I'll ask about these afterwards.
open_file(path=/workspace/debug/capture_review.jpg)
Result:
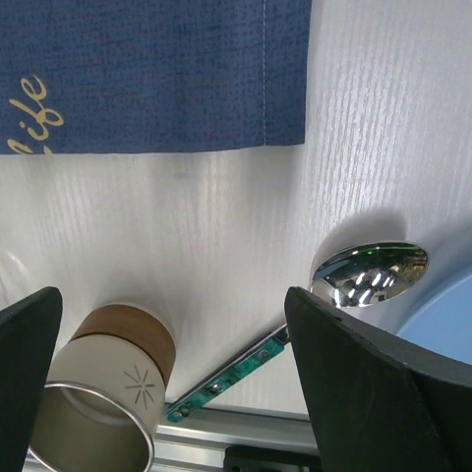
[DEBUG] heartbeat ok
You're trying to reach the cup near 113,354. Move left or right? Left.
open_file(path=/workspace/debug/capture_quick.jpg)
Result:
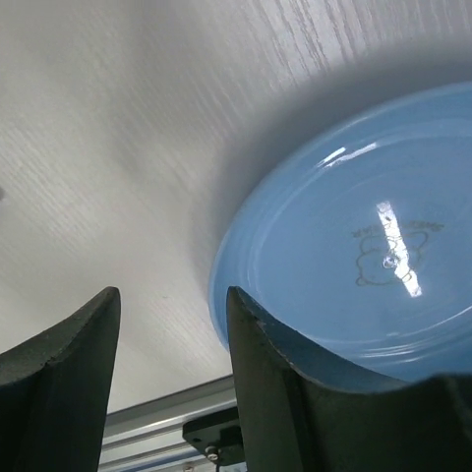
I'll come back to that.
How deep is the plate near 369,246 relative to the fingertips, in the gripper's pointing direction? About 4.7 cm.
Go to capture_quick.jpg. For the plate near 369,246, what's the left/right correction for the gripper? Right by 10.3 cm.
